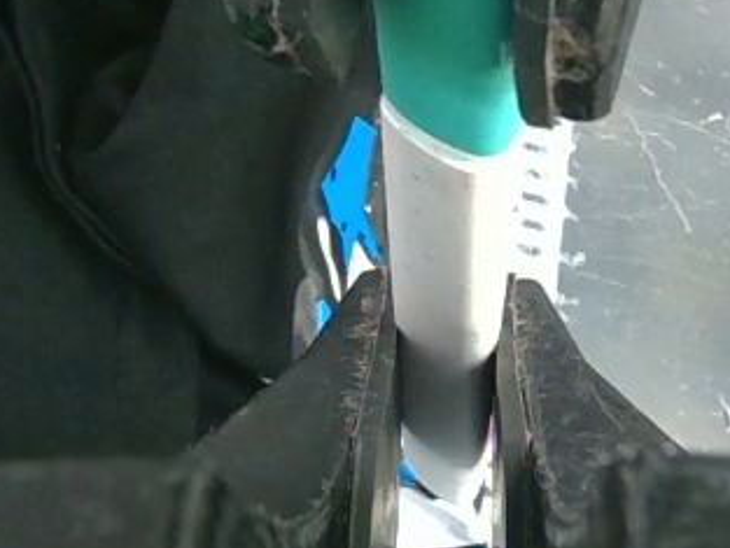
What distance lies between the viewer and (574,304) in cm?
41.9

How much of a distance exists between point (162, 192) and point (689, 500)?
10.22 inches

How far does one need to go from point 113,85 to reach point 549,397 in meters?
0.226

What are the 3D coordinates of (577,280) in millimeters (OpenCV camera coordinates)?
(90, 3, 421)

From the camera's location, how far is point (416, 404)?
5.20 inches

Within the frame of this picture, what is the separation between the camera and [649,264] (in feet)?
1.433

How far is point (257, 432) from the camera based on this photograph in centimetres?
8.8

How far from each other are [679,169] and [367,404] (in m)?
0.388

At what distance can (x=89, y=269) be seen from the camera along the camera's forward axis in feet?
0.990

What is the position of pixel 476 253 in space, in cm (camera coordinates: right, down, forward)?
(1.2, -0.2, 10.3)

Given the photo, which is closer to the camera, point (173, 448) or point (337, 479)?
point (337, 479)

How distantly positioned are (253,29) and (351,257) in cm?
25.9

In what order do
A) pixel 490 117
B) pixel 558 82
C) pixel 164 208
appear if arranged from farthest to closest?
1. pixel 164 208
2. pixel 490 117
3. pixel 558 82

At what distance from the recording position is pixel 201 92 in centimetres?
28.2

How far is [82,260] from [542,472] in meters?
0.245

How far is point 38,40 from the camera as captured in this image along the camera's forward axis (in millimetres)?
278

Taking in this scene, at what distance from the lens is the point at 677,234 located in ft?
1.461

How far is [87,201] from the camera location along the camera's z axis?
0.290 metres

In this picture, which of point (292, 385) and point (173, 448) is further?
point (173, 448)

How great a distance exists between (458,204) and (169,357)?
0.225 metres

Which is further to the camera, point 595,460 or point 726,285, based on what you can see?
point 726,285

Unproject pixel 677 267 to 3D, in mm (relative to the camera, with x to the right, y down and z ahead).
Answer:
(140, -3, 443)

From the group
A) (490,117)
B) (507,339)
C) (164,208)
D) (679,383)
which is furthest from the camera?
(679,383)
